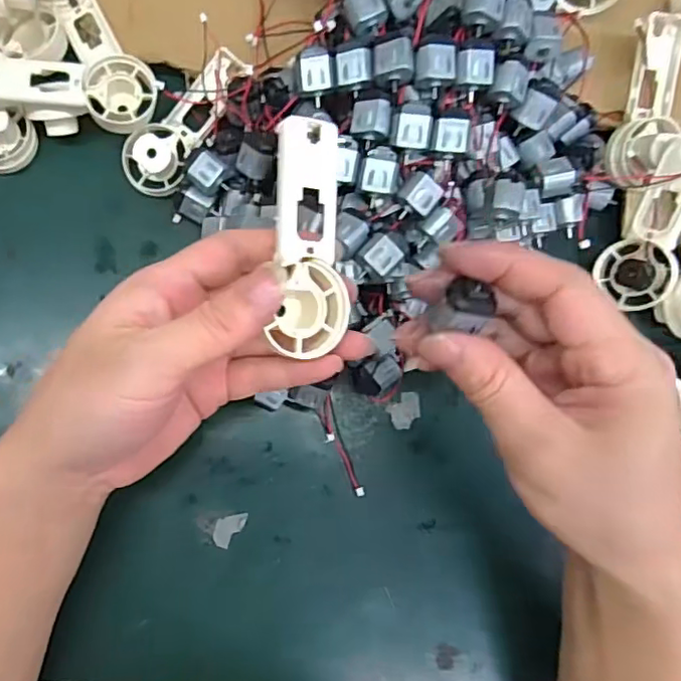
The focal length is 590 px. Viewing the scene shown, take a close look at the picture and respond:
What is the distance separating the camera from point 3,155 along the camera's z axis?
0.321 metres

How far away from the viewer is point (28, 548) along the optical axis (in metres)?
0.223

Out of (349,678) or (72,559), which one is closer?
(72,559)

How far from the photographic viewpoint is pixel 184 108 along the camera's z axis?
34.4 centimetres

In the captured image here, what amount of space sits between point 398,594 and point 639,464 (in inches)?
6.52

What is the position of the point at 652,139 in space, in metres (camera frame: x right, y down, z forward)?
(0.168, -0.110, 0.359)

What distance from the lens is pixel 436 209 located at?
312mm

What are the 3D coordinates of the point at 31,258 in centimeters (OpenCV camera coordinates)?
(-18.5, -4.9, 32.7)

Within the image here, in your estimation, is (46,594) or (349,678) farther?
(349,678)

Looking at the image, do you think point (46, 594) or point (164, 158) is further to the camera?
point (164, 158)

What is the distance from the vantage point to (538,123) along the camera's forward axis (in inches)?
13.05

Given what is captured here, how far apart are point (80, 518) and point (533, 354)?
203 millimetres

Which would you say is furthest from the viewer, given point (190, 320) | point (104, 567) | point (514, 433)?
point (104, 567)

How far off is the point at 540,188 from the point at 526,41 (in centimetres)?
7.4

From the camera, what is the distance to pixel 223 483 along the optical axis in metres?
0.330

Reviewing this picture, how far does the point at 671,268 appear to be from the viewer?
1.185ft

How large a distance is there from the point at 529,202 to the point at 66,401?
258mm

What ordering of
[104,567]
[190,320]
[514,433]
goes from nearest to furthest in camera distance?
[190,320] → [514,433] → [104,567]

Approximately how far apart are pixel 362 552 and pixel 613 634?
4.85 inches

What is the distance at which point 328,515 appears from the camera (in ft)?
1.108

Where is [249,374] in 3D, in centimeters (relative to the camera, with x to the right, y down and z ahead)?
(-4.1, 1.5, 25.3)

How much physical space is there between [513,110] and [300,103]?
111 millimetres

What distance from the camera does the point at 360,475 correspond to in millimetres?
345
